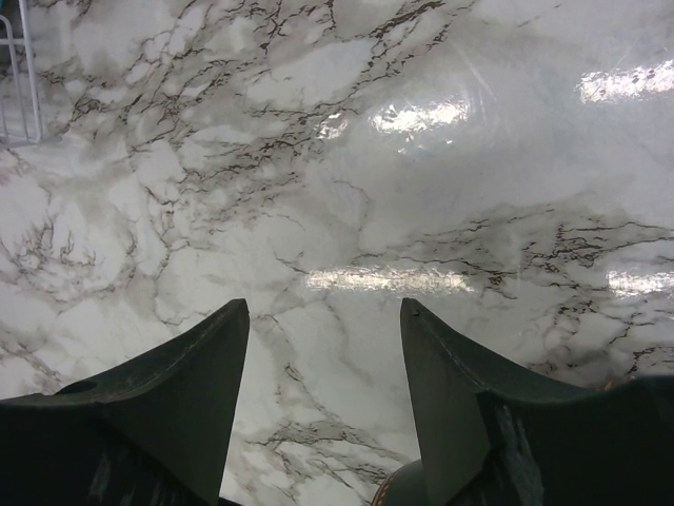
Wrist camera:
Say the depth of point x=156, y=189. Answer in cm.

27.6 cm

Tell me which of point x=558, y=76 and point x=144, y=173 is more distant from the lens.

point x=144, y=173

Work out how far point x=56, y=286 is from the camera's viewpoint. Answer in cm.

36.4 cm

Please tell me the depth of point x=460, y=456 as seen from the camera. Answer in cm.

7.6 cm

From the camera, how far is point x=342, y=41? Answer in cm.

19.4 cm

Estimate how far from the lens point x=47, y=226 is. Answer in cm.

34.8 cm

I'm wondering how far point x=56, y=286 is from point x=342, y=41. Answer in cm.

33.2 cm

